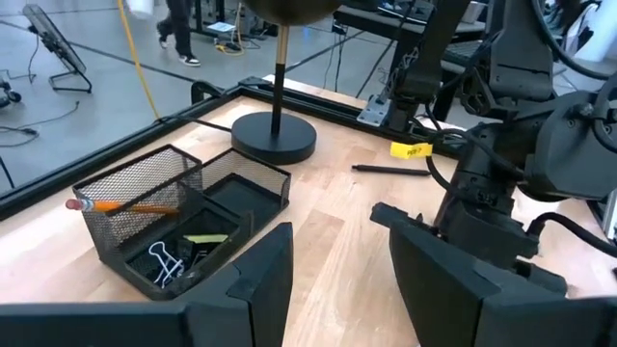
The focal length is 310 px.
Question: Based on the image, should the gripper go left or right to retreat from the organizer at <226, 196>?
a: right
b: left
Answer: a

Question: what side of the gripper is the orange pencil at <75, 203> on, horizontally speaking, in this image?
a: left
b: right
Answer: a

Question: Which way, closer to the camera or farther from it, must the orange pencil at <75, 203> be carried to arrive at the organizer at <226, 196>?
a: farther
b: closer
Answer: a

